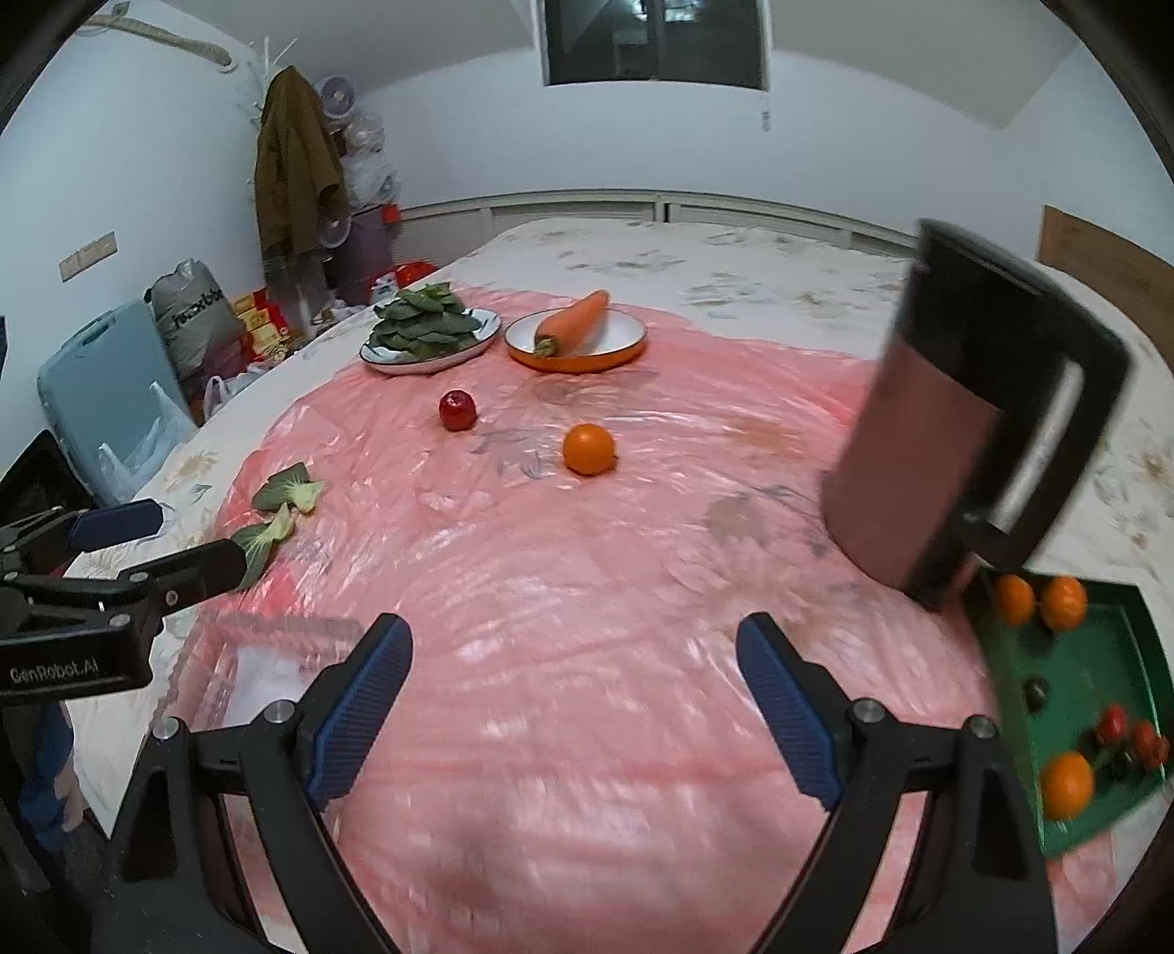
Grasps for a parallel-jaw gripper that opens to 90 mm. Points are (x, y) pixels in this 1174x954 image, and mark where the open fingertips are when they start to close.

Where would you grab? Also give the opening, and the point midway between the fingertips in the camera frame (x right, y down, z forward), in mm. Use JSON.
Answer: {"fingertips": [[430, 422], [486, 408]], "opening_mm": 54, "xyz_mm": [-106, -71, 402]}

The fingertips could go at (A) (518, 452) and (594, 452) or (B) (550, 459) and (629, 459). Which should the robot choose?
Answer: B

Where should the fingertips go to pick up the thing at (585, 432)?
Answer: [[537, 462], [640, 451]]

